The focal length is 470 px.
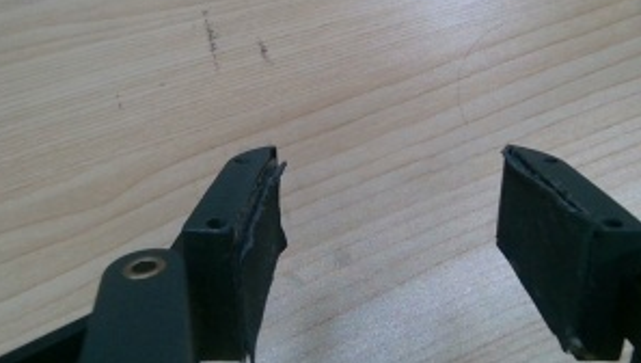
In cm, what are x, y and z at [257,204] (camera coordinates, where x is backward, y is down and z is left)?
(-8.7, 0.4, 1.1)

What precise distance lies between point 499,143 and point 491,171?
1.3 cm

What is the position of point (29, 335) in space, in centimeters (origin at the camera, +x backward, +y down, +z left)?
(-15.0, 4.7, 8.9)

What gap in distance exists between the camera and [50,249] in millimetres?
166

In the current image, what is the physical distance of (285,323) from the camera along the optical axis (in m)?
0.144

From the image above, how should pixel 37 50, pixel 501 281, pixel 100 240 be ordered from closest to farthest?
1. pixel 501 281
2. pixel 100 240
3. pixel 37 50

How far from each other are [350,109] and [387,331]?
0.085m

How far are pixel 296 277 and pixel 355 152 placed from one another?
51mm

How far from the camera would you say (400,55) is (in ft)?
0.638

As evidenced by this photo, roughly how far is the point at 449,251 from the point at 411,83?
7.3 cm

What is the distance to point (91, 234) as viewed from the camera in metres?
0.167

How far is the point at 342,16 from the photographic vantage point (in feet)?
0.690

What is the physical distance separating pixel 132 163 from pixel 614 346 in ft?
0.534

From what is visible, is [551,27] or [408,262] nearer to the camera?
[408,262]

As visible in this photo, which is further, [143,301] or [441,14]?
[441,14]

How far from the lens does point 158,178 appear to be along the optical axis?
17.6cm

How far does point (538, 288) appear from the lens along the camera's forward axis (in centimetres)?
8.6

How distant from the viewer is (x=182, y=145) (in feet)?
0.599

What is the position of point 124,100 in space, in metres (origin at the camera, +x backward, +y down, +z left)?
(-0.198, -0.034, 0.082)

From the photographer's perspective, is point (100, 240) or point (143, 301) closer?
point (143, 301)

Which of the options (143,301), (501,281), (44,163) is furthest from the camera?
(44,163)

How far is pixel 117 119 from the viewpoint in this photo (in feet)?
0.632

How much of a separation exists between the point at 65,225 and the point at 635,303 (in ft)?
0.559
